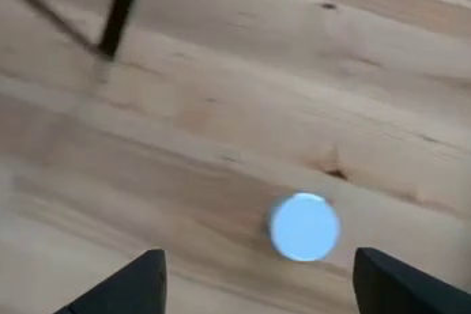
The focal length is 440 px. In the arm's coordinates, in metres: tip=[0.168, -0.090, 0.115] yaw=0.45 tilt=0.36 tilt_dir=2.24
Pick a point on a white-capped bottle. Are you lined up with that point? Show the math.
White-capped bottle: at (305, 229)
Where the gripper would land: (266, 235)
Gap right in the picture ~ 0.016 m
Gap up in the picture ~ 0.002 m
Picture right, in the arm's axes = (cos(yaw), sin(yaw)) = (cos(0.45), sin(0.45)) = (0.900, 0.435)
Picture up, in the arm's axes = (-sin(yaw), cos(yaw)) = (-0.435, 0.900)
Move = gap right * picture right + gap up * picture up = 0.016 * (0.900, 0.435) + 0.002 * (-0.435, 0.900) = (0.014, 0.009) m
Goal = tip + move = (0.168, -0.090) + (0.014, 0.009) = (0.182, -0.081) m
Length of the move = sqrt(0.014**2 + 0.009**2) = 0.017 m
Lined up (within 0.02 m)? 0.017 < 0.02, so yes
